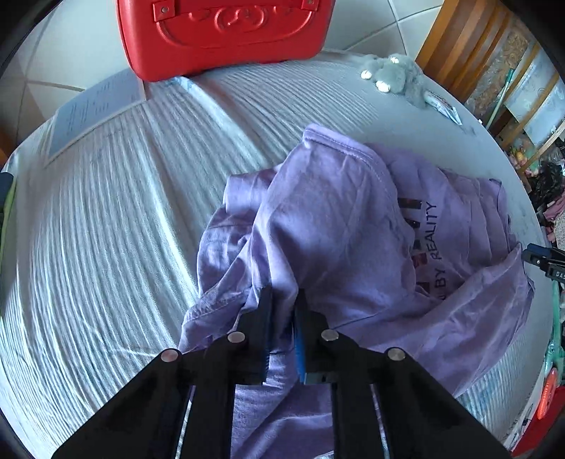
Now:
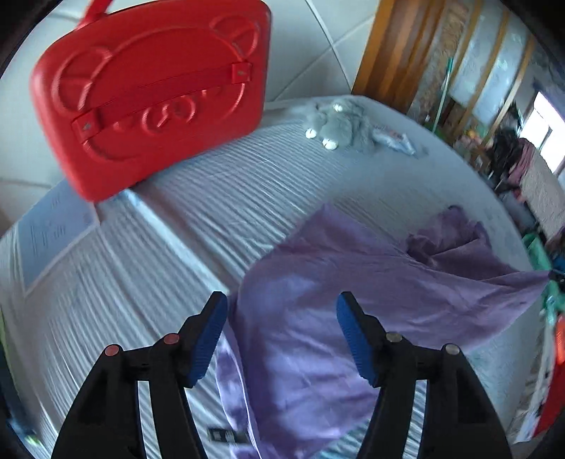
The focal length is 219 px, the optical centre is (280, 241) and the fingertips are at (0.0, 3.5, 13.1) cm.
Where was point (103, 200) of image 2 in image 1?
[156, 82]
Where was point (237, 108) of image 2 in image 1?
[302, 31]
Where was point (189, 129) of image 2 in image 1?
[255, 36]
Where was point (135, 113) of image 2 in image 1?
[210, 9]
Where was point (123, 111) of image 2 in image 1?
[199, 5]
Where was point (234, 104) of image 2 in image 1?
[299, 26]
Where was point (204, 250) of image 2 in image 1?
[246, 122]
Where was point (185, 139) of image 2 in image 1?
[249, 44]
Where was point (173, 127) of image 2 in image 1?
[241, 29]
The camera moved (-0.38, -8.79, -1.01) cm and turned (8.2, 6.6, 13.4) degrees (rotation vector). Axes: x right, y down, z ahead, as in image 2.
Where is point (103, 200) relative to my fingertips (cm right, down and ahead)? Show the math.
In image 1: (156, 82)
Lens distortion: too large to triangulate
Estimated depth ~ 21.5 cm
Right of the camera ~ -23.4 cm
Down from the camera ~ -5.4 cm
Offset = (right, down, depth) - fingertips = (-23.4, -5.4, 21.5) - (0.0, 3.5, 13.1) = (-23.4, -8.9, 8.4) cm
Would closing now pinch that exact spot? no
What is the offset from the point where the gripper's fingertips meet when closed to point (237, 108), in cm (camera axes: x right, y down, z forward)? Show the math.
In image 1: (302, 31)
Lens distortion: too large to triangulate
Estimated depth ~ 25.8 cm
Right of the camera ~ -5.9 cm
Down from the camera ~ -18.3 cm
Offset = (right, down, depth) - fingertips = (-5.9, -18.3, 25.8) - (0.0, 3.5, 13.1) = (-5.9, -21.8, 12.7) cm
Would closing now pinch that exact spot? no
